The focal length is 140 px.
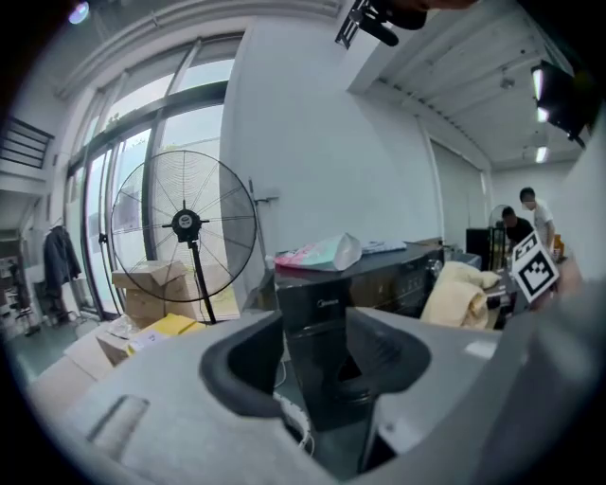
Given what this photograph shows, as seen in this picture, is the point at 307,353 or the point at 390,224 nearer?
the point at 307,353

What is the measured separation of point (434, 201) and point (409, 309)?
1.769m

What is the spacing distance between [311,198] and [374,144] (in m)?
0.861

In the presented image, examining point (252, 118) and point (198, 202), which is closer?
point (198, 202)

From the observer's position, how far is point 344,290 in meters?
0.305

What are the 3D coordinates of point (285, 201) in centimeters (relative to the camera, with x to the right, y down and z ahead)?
(-17.2, -28.8, 100.8)

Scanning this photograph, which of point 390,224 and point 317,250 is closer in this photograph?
point 317,250

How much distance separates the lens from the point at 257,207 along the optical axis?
0.961 metres

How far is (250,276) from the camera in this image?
973 millimetres

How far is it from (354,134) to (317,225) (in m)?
0.920

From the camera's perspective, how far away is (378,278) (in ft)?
1.056

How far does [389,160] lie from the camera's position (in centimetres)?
120.0

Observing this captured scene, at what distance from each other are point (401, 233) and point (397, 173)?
60.6 cm

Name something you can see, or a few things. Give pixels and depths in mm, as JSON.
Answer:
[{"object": "standing fan", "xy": [185, 223], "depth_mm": 589}]

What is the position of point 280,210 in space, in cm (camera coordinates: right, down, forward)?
(-20.5, -21.8, 100.7)

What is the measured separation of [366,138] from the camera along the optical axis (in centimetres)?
112.6

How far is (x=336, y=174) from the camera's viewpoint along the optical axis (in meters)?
1.081

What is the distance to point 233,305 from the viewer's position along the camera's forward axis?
132.0 cm
